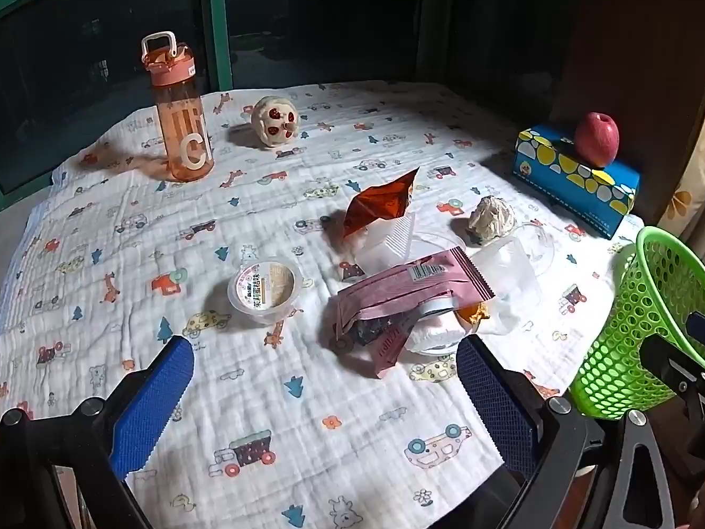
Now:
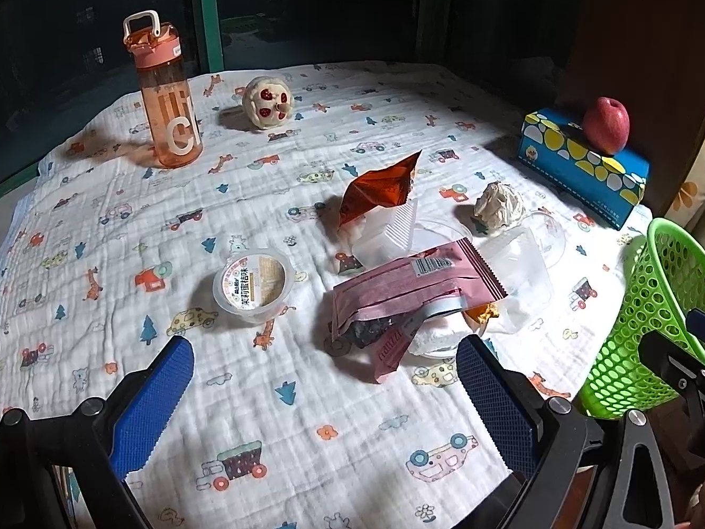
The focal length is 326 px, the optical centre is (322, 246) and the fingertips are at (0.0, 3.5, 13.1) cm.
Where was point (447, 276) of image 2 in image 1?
[440, 280]
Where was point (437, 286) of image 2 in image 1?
[430, 288]
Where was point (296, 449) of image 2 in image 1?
[303, 438]
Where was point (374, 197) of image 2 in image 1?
[375, 210]
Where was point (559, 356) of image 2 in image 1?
[549, 356]
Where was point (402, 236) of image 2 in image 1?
[401, 246]
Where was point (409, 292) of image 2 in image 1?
[405, 294]
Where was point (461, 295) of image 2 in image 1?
[453, 296]
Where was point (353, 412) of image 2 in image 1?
[356, 404]
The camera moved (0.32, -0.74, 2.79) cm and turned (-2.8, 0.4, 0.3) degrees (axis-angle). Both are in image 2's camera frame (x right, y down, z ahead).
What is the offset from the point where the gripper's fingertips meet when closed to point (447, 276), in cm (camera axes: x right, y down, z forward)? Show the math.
In image 1: (440, 280)
Lens distortion: small
With the camera's turn undone = (440, 280) rotated by (2.8, -0.4, -0.3) degrees = (437, 263)
Parallax in y = 263 − 276 = -13 px
Pixels from centre = 263 − 246 = 17 px
Depth = (focal length × move down − pixels from centre × move ahead) / parallax = (326 × (-0.74) − 17 × 2.79) / (-13) = (-241.24 − 47.43) / (-13) = -288.67 / (-13) = 22.2 cm
Right of the camera ≈ 9.0 cm
Down from the camera ≈ 2.1 cm
Offset = (right, down, depth) − fingertips = (9.0, 2.1, 22.2) − (0.0, 3.5, 13.1) = (9.0, -1.4, 9.1) cm
Would closing now pinch that exact spot? no
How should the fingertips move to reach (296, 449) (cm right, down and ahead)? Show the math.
In image 1: (303, 438)
Lens distortion: too large to triangulate
Depth ≈ 19.8 cm
Right of the camera ≈ -1.8 cm
Down from the camera ≈ 14.3 cm
Offset = (right, down, depth) − fingertips = (-1.8, 14.3, 19.8) − (0.0, 3.5, 13.1) = (-1.8, 10.8, 6.7) cm
Would closing now pinch that exact spot? no
